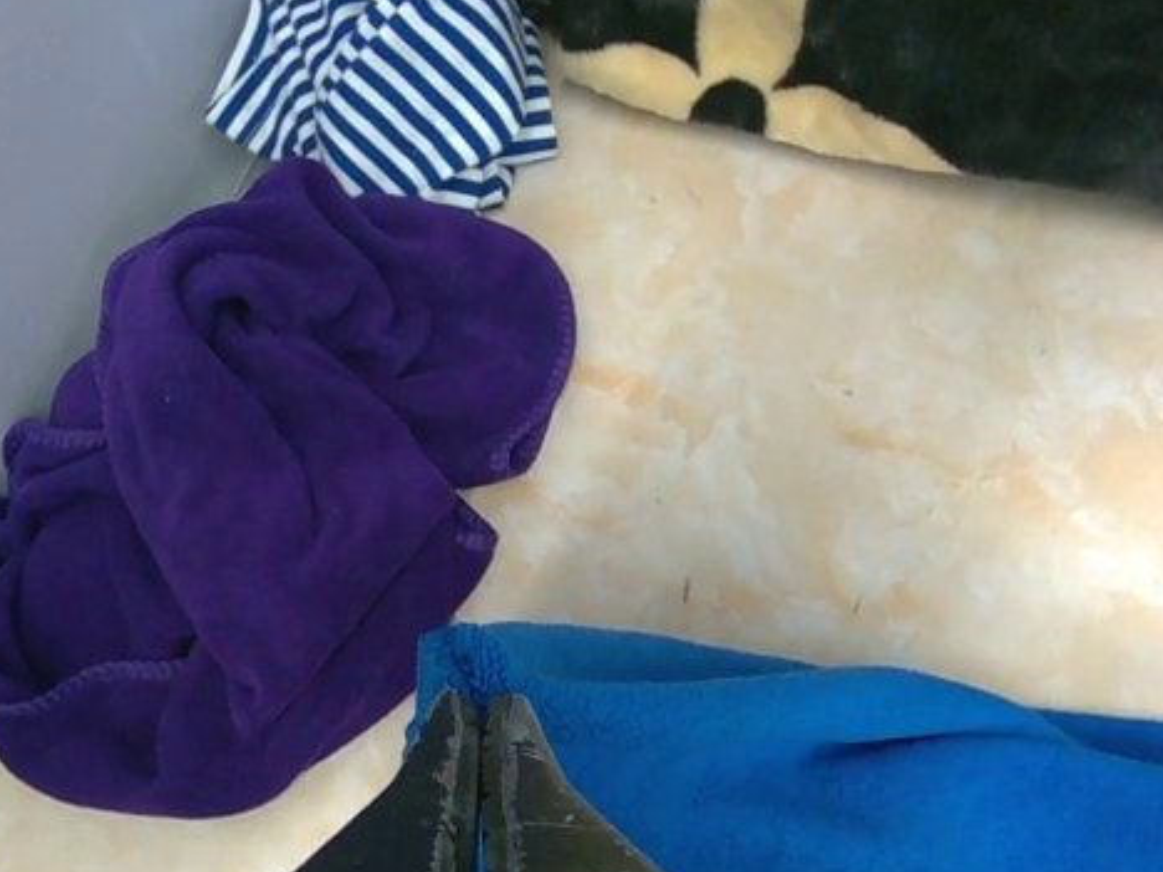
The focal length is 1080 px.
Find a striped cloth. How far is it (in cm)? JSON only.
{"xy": [383, 80], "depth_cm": 36.6}
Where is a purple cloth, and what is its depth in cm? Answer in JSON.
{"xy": [222, 552], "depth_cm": 33.6}
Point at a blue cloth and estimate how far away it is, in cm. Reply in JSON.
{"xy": [858, 801], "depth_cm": 32.0}
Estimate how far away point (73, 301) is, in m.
0.416
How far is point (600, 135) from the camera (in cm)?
41.3
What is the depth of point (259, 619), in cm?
32.9
